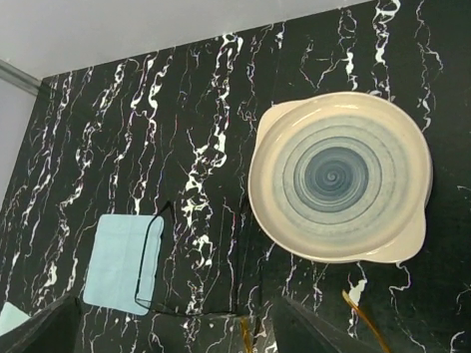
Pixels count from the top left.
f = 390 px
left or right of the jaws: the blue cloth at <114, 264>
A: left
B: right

A

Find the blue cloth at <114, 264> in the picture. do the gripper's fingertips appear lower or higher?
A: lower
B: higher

B

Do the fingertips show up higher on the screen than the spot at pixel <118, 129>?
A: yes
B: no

B

